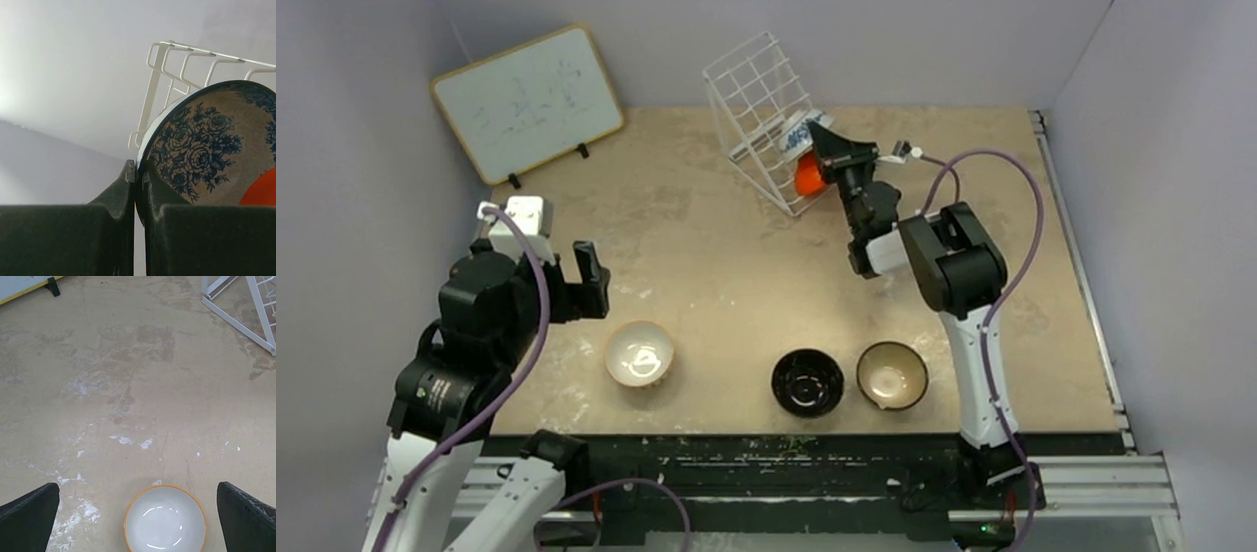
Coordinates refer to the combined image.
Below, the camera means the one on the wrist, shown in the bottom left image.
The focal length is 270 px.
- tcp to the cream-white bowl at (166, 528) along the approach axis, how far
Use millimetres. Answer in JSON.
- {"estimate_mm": 89}
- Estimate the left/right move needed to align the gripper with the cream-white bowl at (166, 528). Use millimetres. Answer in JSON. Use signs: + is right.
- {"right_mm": 29}
